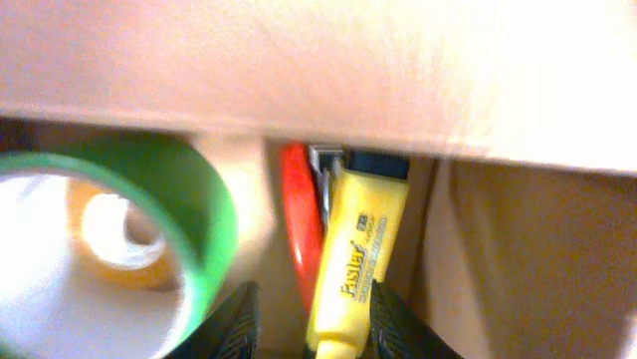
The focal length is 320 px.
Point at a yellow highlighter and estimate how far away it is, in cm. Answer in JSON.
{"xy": [370, 194], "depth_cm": 11.0}
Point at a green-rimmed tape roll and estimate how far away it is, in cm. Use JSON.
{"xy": [144, 165], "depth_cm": 11.3}
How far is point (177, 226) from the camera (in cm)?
10.5
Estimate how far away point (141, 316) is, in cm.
15.0
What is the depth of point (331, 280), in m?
0.119
